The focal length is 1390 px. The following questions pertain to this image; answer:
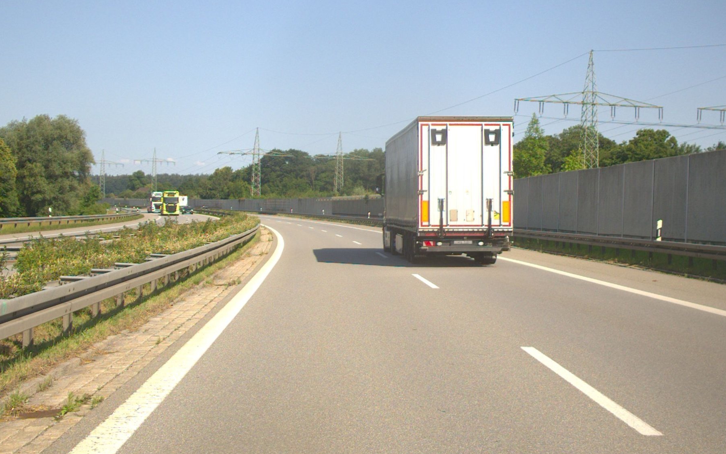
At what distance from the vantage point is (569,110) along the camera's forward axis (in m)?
35.6

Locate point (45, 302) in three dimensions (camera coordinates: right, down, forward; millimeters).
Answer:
(-2684, 632, 11700)

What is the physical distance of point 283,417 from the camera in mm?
10319

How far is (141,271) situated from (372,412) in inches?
361

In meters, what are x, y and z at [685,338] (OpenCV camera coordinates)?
(3.94, 1.36, 16.95)

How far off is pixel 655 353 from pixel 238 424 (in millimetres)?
6623

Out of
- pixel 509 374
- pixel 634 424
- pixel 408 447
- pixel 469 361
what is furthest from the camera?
pixel 469 361

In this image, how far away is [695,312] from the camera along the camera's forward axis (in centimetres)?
2149

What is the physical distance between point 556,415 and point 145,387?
3733mm

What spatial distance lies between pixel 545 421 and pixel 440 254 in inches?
1072

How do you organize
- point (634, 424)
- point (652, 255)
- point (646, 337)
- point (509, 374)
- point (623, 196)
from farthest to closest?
1. point (623, 196)
2. point (652, 255)
3. point (646, 337)
4. point (509, 374)
5. point (634, 424)

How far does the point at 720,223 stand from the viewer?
3862 centimetres

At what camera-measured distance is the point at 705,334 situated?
58.4 ft

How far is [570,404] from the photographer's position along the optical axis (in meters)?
11.2

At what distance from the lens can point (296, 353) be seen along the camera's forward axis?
14911 millimetres

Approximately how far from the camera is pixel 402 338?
54.9 feet

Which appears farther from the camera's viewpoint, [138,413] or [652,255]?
[652,255]

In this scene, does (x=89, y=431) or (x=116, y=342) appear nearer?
(x=89, y=431)

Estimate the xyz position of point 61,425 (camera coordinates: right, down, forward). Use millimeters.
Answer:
(-2199, 1434, 10080)

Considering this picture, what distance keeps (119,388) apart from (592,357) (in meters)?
5.33

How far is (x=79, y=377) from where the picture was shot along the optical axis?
13132mm

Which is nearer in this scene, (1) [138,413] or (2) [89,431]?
(2) [89,431]

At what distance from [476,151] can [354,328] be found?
18.0m
